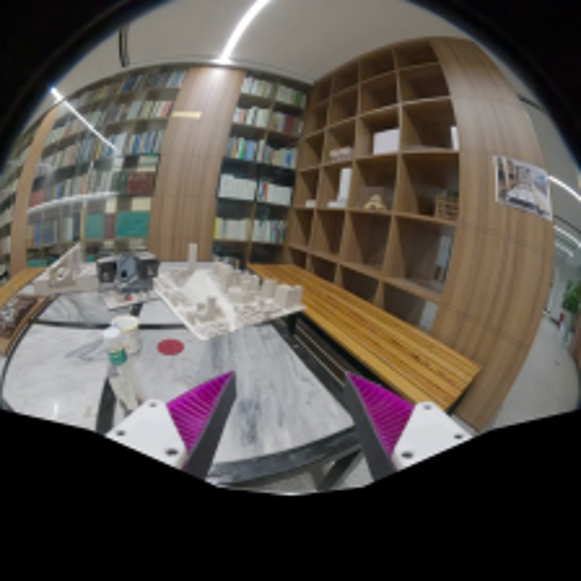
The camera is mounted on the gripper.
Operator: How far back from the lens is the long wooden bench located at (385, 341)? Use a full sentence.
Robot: The camera sees the long wooden bench located at (385, 341) at a depth of 1.07 m.
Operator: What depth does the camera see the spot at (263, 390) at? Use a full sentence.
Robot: The z-distance from the camera to the spot at (263, 390) is 0.53 m.
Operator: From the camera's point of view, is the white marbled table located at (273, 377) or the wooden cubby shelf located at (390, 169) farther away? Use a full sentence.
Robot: Of the wooden cubby shelf located at (390, 169) and the white marbled table located at (273, 377), the one farther from the camera is the wooden cubby shelf.
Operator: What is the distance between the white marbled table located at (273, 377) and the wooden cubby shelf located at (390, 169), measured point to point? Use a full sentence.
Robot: distance from the white marbled table located at (273, 377) to the wooden cubby shelf located at (390, 169) is roughly 2.02 m
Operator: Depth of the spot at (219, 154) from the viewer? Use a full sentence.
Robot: The distance from the camera to the spot at (219, 154) is 2.15 m.
